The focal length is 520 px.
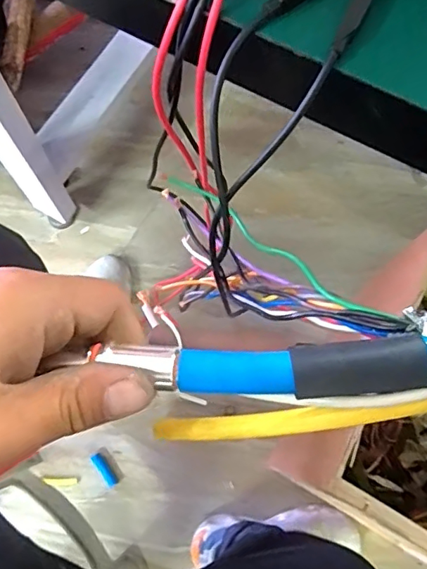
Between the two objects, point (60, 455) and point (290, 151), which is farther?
point (290, 151)

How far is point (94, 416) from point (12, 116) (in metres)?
0.666

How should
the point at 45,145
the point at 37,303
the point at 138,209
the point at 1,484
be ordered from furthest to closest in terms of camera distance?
the point at 138,209
the point at 45,145
the point at 1,484
the point at 37,303

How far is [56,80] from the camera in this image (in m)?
1.228

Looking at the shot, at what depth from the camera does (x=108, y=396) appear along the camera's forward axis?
182mm

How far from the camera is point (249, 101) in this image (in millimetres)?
1140

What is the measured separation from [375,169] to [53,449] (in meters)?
0.870

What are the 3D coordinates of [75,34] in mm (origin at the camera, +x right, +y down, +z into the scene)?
(-335, -609, 1231)

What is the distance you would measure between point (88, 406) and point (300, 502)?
847 mm

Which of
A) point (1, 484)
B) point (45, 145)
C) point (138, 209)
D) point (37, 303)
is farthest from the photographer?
point (138, 209)

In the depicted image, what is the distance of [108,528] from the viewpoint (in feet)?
3.033

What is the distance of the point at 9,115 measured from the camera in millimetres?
727

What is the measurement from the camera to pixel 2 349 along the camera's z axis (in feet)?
0.548

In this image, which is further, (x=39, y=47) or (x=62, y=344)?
(x=39, y=47)

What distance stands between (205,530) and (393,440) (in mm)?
343

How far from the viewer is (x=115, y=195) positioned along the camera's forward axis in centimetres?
108.1

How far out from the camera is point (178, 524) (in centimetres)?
93.2

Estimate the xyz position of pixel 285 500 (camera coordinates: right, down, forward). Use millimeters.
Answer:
(128, 379, 934)

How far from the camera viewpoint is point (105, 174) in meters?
1.117

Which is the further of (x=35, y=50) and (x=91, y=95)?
(x=35, y=50)

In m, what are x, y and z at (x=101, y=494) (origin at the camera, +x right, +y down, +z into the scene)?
(-0.198, 0.369, 0.937)

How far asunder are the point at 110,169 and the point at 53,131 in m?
0.226

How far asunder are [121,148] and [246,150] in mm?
293
